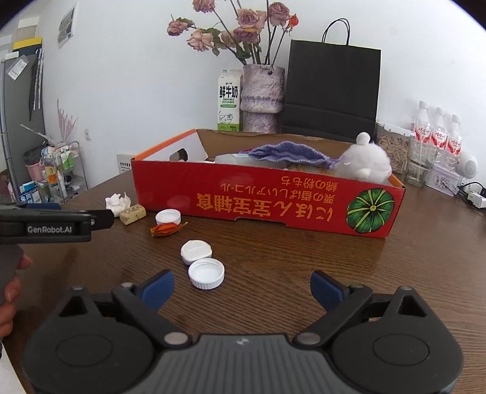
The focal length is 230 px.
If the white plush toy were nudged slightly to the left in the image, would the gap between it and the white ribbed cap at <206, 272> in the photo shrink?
Yes

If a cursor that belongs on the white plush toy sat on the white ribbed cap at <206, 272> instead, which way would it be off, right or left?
Left

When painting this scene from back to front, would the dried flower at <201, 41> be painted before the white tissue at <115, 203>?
Yes

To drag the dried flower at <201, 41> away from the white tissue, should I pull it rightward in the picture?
Yes

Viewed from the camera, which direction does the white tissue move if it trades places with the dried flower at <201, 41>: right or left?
Right

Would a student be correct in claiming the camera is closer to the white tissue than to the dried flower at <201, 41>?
Yes

